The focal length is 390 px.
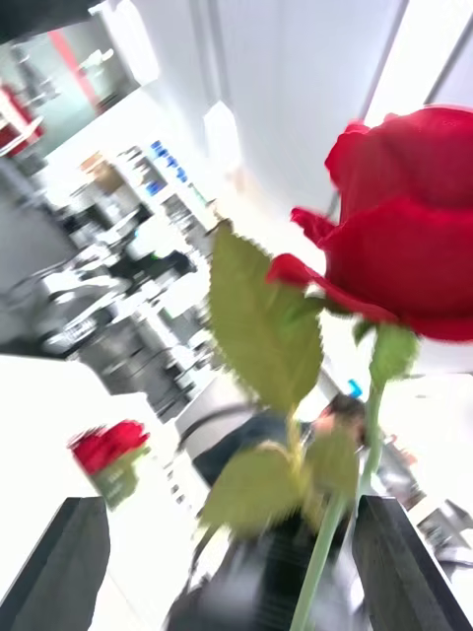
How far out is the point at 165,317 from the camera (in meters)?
3.083

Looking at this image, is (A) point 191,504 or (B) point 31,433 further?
(A) point 191,504

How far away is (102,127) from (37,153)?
975 millimetres

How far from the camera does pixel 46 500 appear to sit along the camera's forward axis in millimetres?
561

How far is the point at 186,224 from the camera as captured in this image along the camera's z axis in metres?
5.214

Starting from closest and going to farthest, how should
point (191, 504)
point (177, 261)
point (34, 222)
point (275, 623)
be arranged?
point (275, 623), point (191, 504), point (177, 261), point (34, 222)

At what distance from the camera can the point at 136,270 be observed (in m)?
2.193

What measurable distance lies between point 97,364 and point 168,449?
2967 millimetres

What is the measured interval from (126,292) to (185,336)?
976 mm

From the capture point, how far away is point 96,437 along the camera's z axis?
66.7cm

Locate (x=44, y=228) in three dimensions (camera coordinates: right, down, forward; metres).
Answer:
(-2.474, -1.144, 5.021)

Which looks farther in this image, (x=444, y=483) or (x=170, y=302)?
(x=444, y=483)

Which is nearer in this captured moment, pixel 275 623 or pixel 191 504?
pixel 275 623

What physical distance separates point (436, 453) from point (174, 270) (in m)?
4.539

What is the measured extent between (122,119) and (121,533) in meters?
5.911

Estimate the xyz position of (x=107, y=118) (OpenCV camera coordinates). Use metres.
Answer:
(-1.795, -2.803, 5.450)

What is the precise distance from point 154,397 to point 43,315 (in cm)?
190.8

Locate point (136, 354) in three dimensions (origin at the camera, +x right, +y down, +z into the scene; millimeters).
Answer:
(-996, 396, 3943)

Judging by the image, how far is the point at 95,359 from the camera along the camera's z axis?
3601 mm

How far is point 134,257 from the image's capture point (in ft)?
7.146

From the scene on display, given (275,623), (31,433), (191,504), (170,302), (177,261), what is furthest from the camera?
(170,302)

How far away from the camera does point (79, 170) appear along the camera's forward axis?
5410 millimetres

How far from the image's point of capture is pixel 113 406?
2.343 feet
